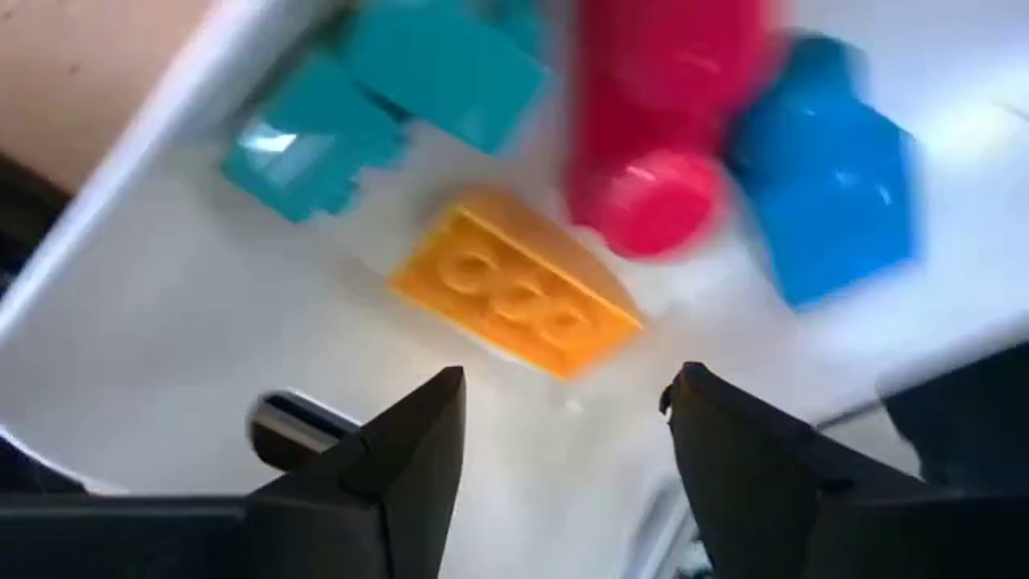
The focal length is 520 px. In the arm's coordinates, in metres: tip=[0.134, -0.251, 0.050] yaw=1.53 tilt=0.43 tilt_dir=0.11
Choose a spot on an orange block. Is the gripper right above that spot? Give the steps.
Orange block: pixel (515, 298)
Going straight down, the gripper lands at: (550, 283)
Offset right in the image ≈ -0.009 m
Offset up in the image ≈ -0.005 m
Image right, in the arm's axes = (cos(yaw), sin(yaw)) = (cos(1.53), sin(1.53)) = (0.041, 0.999)
Image up, in the arm's axes = (-sin(yaw), cos(yaw)) = (-0.999, 0.041)
Move = offset right × image right + offset up × image up = -0.009 × (0.041, 0.999) + (-0.005) × (-0.999, 0.041) = (0.005, -0.009) m
Target = tip + move = (0.134, -0.251) + (0.005, -0.009) = (0.139, -0.260) m
Length of the move = √(0.005² + (-0.009)²) = 0.010 m
Lined up (within 0.02 m)? 0.010 < 0.02, so yes
